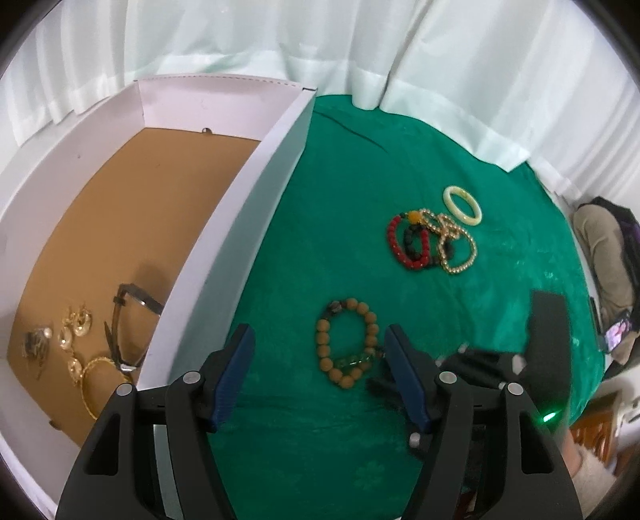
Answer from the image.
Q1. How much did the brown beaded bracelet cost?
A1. The photo can't show what the bracelet cost, so I can't tell.

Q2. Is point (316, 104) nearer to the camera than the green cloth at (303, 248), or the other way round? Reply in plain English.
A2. From the camera's viewpoint, the closer of the green cloth at (303, 248) and point (316, 104) is the green cloth at (303, 248).

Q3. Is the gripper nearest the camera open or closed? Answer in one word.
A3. Open

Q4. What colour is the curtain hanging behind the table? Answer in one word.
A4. White

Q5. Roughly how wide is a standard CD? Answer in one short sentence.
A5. A standard CD is about 12 centimetres across.

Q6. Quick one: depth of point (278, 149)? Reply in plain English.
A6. The camera sees point (278, 149) at a depth of 184 millimeters.

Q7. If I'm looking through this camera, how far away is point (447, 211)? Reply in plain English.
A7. The camera sees point (447, 211) at a depth of 342 millimeters.

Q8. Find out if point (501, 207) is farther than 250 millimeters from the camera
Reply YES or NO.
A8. YES.

